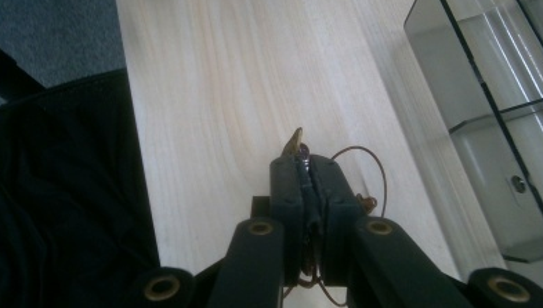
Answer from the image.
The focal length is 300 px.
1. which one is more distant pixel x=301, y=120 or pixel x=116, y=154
Pixel x=116, y=154
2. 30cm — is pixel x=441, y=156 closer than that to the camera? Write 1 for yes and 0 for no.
1
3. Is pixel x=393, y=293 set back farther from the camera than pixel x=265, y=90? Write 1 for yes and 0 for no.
0
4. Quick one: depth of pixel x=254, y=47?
Approx. 17cm
